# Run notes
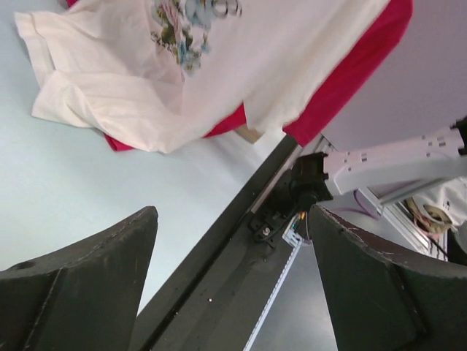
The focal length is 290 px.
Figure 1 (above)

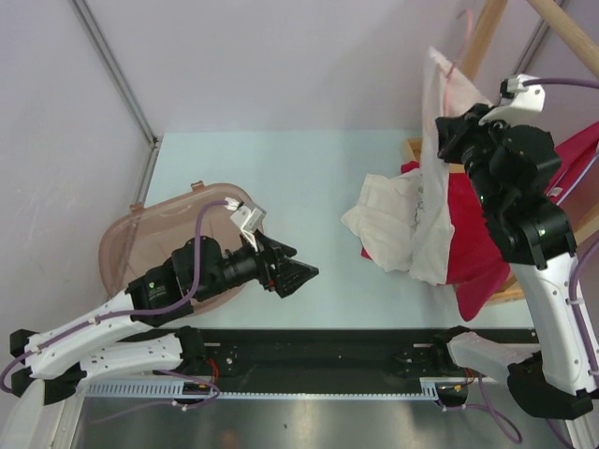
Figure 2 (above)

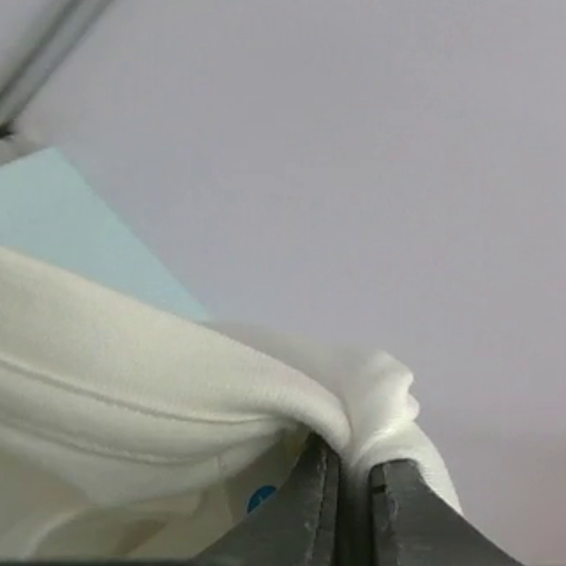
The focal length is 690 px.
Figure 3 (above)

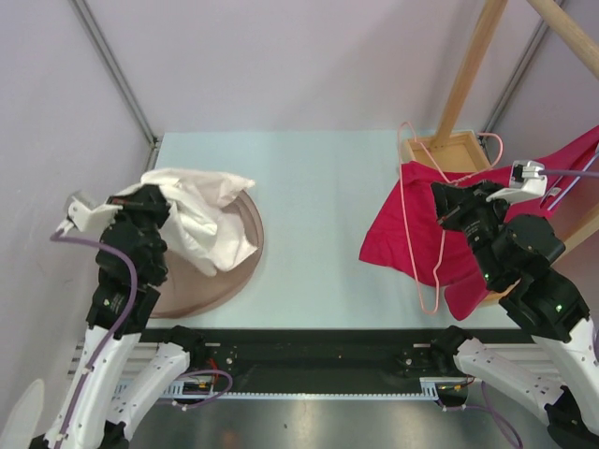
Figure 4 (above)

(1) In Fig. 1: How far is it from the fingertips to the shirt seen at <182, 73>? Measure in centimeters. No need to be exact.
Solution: 37cm
